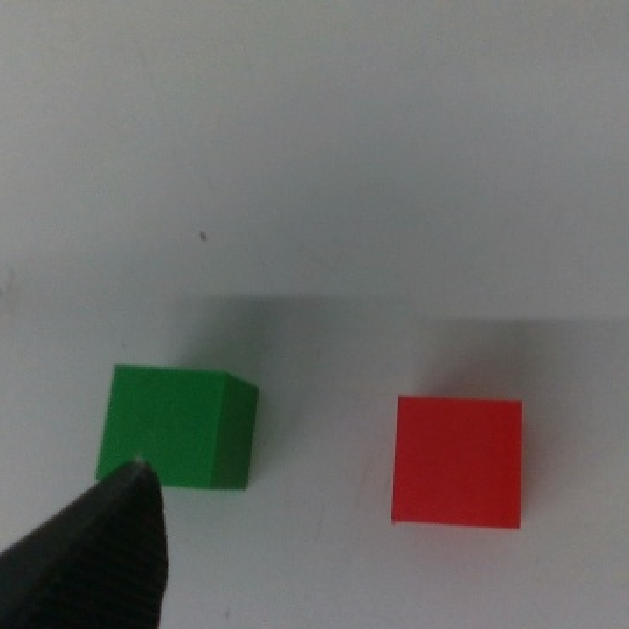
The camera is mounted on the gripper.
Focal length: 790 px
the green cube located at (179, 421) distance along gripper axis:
7.0 in
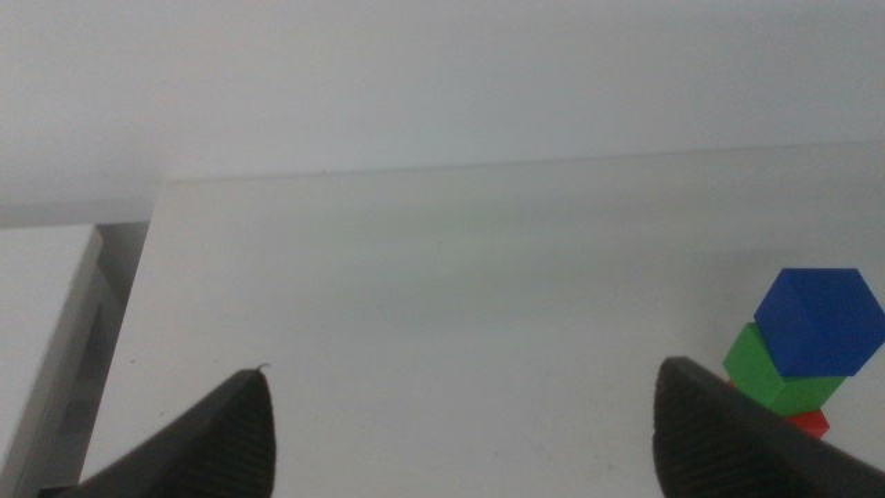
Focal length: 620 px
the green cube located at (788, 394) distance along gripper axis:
9.7 in
